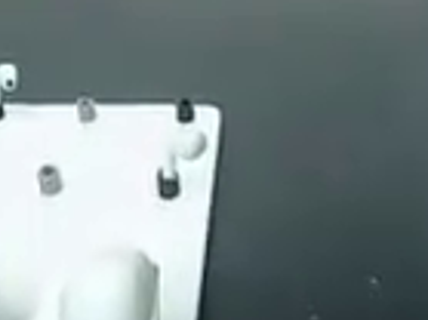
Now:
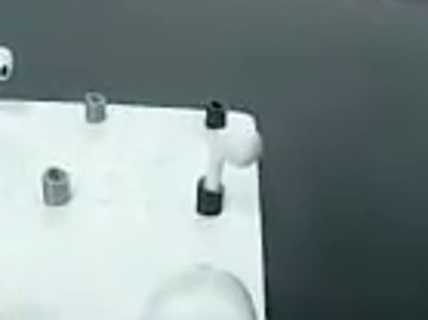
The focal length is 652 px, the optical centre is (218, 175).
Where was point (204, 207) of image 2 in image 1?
[164, 192]
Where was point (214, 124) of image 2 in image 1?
[183, 118]
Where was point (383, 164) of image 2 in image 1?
[328, 147]
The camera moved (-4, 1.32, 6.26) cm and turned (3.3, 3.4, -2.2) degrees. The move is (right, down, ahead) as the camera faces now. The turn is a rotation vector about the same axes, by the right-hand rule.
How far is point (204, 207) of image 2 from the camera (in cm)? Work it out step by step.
In image 1: (164, 192)
Lens distortion: small
Corrected for the turn = (164, 192) rotated by (-3.3, -3.4, 2.2) degrees = (123, 227)
Disparity in x = 123 - 204 = -81 px
Pixels from centre = 123 - 218 = -95 px
Depth = (focal length * move right - pixels from centre * move ahead) / disparity = (652 * (-4) - (-95) * 6.26) / (-81) = (-2608 - (-594.7)) / (-81) = -2013.3 / (-81) = 24.9 cm
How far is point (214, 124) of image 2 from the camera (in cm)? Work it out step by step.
In image 1: (183, 118)
Lens distortion: small
Corrected for the turn = (183, 118) rotated by (-3.3, -3.4, 2.2) degrees = (146, 153)
Disparity in x = 146 - 214 = -68 px
Pixels from centre = 146 - 218 = -72 px
Depth = (focal length * move right - pixels from centre * move ahead) / disparity = (652 * (-4) - (-72) * 6.26) / (-68) = (-2608 - (-450.72)) / (-68) = -2157.28 / (-68) = 31.7 cm
